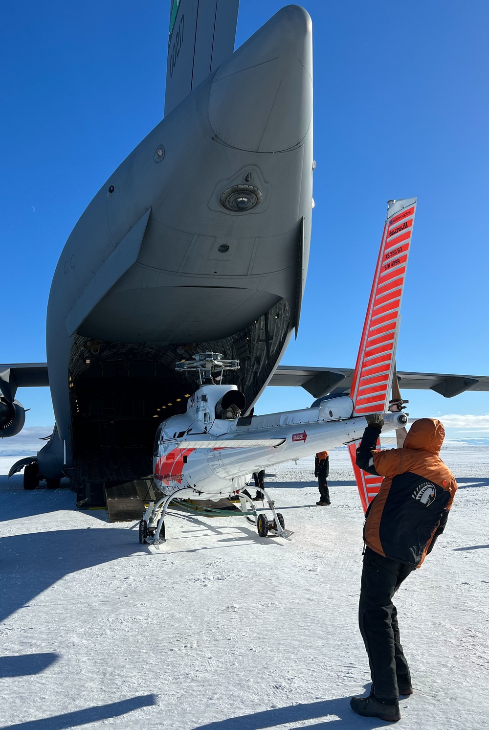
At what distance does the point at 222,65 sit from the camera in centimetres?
488

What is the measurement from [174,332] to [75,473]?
13.9 feet

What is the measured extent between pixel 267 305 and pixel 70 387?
15.2 ft

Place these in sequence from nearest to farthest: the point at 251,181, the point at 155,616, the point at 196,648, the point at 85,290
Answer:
the point at 196,648 < the point at 155,616 < the point at 251,181 < the point at 85,290

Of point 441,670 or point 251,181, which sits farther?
point 251,181

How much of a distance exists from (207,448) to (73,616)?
2920mm

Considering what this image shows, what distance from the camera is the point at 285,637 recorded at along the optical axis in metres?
3.69

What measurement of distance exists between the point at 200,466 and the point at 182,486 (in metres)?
0.77

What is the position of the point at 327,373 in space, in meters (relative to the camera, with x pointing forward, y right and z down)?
(14.27, 2.46, 0.25)

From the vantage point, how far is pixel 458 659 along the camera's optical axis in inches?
129

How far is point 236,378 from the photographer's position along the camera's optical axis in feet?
33.1

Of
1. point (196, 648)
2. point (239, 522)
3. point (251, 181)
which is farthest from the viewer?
point (239, 522)

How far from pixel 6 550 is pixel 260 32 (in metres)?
6.95

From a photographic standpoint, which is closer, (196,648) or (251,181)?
(196,648)

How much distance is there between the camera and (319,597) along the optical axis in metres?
4.64

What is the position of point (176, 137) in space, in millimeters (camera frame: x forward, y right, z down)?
(5328, -751, -2505)

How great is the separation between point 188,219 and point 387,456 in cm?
400

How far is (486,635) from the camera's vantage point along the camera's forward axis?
3678 mm

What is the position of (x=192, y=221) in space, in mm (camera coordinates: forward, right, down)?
(5883, -627, -1744)

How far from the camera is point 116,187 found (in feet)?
20.5

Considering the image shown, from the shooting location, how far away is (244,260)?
6.68 m

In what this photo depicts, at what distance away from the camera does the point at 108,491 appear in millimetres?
10180

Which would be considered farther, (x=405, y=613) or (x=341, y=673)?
(x=405, y=613)
